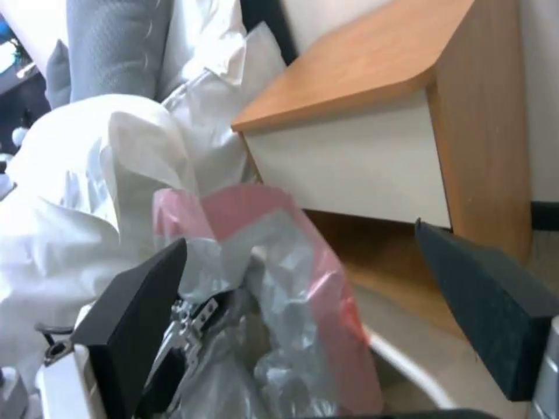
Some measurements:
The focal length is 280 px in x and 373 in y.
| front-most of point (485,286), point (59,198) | point (485,286) |
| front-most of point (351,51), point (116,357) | point (116,357) |
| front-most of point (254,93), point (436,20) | point (436,20) |
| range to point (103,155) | 14 inches |
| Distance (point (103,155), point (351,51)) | 15 inches |
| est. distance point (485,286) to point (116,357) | 4 inches |
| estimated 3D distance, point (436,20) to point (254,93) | 17 inches |
